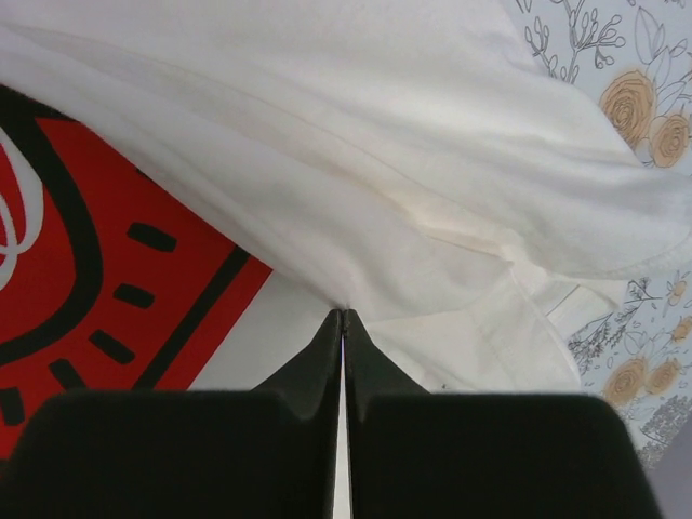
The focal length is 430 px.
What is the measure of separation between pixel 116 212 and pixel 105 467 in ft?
0.39

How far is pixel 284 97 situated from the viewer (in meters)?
0.14

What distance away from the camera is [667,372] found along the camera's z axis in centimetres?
30.0

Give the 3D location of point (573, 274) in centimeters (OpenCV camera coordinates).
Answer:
(10.2, 0.4, 19.0)

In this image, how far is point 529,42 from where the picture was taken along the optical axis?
6.55 inches

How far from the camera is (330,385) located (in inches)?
3.29

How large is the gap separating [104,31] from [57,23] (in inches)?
0.42

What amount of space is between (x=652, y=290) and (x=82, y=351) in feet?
0.98

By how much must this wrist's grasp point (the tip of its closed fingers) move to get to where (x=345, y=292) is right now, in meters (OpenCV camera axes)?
(0.001, -0.008, 0.023)

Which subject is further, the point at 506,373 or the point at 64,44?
the point at 506,373

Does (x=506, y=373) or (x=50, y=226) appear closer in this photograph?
(x=50, y=226)

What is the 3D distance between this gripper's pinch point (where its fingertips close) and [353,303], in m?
0.03

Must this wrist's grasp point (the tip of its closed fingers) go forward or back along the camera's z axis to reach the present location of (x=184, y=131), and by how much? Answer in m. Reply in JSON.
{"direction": "back", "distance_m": 0.020}

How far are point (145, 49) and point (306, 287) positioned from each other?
9.4 centimetres

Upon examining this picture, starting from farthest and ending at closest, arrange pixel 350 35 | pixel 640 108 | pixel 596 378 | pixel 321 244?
pixel 596 378
pixel 640 108
pixel 321 244
pixel 350 35

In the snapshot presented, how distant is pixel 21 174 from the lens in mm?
120

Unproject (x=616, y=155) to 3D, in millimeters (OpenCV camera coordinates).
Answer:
(119, -48, 185)

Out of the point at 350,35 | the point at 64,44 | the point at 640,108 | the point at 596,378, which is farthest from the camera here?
the point at 596,378

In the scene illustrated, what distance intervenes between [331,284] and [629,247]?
11.9 cm

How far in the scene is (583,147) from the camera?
17.8 centimetres

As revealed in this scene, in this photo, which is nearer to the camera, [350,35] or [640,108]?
[350,35]

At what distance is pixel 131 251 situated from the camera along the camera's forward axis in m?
0.14

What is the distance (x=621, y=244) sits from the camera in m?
0.17

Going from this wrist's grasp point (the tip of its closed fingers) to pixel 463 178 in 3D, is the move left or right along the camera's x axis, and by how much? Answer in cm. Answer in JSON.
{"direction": "right", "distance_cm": 4.4}

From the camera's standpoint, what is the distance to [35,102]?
4.53 inches

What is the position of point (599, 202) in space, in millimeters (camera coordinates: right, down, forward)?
(97, -24, 162)

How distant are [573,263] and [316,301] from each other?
11.0cm
